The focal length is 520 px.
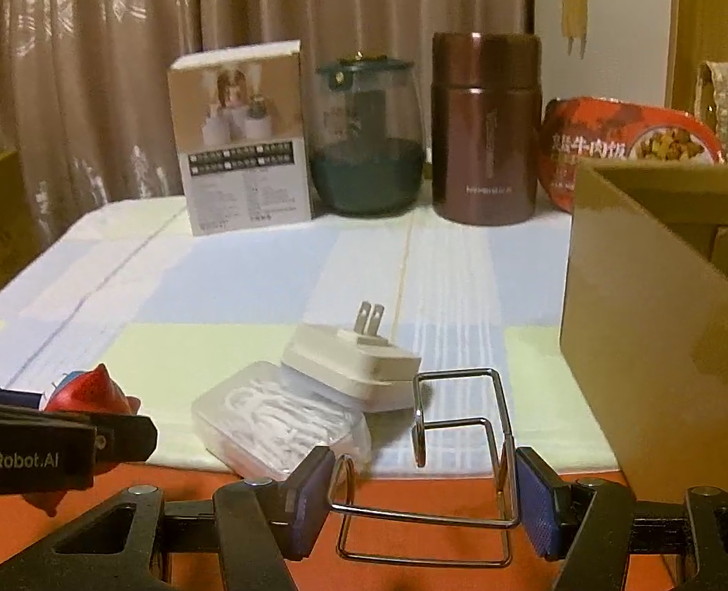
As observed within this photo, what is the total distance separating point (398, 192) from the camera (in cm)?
53.3

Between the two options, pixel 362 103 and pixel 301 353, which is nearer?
pixel 301 353

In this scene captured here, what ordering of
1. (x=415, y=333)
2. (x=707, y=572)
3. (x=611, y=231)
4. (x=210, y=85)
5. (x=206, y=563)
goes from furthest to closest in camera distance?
(x=210, y=85) > (x=415, y=333) > (x=611, y=231) > (x=206, y=563) > (x=707, y=572)

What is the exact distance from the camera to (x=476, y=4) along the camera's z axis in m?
1.22

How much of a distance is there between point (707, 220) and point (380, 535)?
26.1 cm

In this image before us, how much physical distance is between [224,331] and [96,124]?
137.2cm

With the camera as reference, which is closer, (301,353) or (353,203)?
(301,353)

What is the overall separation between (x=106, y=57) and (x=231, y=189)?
3.860ft

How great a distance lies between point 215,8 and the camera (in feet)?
3.82

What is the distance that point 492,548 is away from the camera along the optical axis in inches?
8.11

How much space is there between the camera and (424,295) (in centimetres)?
40.0

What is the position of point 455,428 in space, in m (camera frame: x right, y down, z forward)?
(0.049, 0.071, 0.273)

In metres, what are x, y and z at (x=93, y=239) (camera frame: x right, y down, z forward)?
(-0.322, -0.070, 0.563)

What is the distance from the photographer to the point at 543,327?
0.35 metres

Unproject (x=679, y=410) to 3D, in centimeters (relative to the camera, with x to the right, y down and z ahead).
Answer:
(11.8, 4.2, 16.9)

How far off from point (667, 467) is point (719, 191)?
18.3cm

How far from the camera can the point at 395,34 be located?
1.24 m

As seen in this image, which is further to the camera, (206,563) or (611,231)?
(611,231)

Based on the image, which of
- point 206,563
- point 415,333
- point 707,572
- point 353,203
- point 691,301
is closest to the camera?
point 707,572

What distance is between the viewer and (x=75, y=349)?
1.215 ft

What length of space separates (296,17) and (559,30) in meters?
0.69

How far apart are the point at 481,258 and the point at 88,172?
1460 millimetres

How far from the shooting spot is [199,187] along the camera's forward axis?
51.4 centimetres
